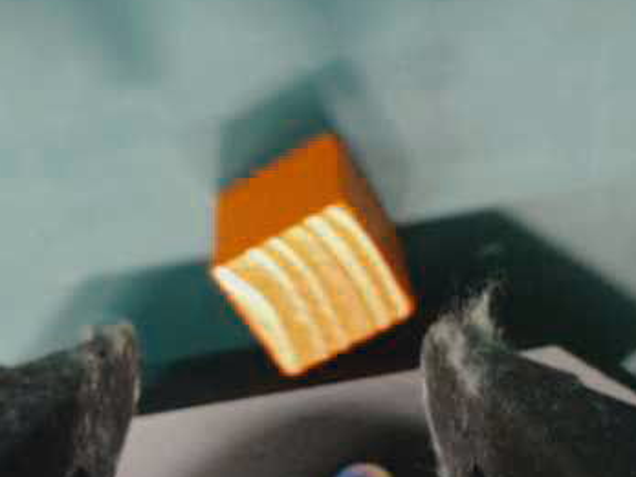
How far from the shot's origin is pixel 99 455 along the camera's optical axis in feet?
0.478

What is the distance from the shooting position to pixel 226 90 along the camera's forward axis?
0.215 metres

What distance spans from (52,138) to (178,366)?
0.180ft

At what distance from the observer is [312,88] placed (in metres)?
0.216

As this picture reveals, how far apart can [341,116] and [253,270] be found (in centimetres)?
3.6

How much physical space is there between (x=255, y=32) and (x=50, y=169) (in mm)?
46

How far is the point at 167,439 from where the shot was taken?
0.213m

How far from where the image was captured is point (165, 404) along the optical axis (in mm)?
247

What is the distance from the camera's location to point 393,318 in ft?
0.678

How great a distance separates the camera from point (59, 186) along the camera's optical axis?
0.221 meters

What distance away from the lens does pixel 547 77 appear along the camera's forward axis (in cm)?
21.8

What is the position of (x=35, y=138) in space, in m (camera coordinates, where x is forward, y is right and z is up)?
(0.216, -0.051, 0.018)

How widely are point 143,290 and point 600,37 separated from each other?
3.84 inches

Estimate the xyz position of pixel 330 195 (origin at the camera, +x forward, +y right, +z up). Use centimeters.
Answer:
(19.8, 0.2, 0.7)

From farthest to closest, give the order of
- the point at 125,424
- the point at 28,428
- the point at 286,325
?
the point at 286,325 → the point at 125,424 → the point at 28,428

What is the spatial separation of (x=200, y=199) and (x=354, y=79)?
3.7cm

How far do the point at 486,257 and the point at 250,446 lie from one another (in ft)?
0.199

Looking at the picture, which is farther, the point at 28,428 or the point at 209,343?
the point at 209,343

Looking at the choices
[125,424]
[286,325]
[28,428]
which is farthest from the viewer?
[286,325]

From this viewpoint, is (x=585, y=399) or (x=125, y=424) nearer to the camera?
(x=585, y=399)

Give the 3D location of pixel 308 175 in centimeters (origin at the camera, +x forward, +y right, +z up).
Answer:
(20.9, -0.2, 1.1)

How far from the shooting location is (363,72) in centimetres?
21.5
